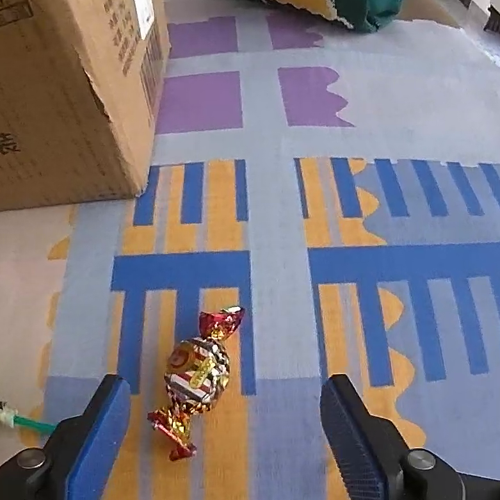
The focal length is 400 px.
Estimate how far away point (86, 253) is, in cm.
18.0
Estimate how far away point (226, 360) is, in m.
0.138
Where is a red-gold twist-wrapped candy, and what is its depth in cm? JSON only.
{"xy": [196, 370], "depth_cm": 13.2}
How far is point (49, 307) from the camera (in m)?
0.168
